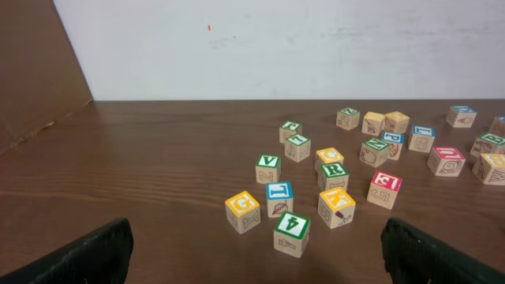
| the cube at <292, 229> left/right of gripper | Right. |
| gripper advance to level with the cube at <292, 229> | 4.8 inches. |
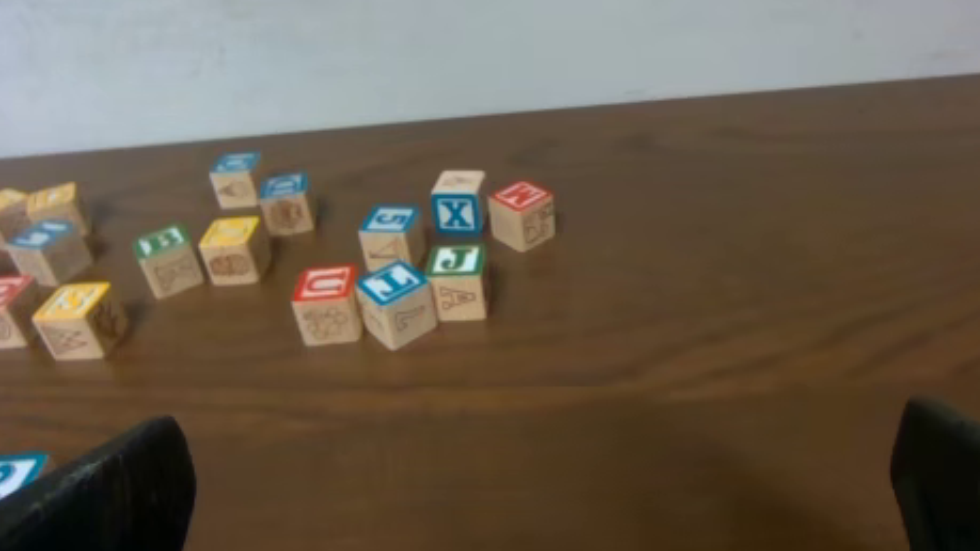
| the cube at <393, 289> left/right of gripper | Left. |
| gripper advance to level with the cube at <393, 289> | 9.4 inches. |
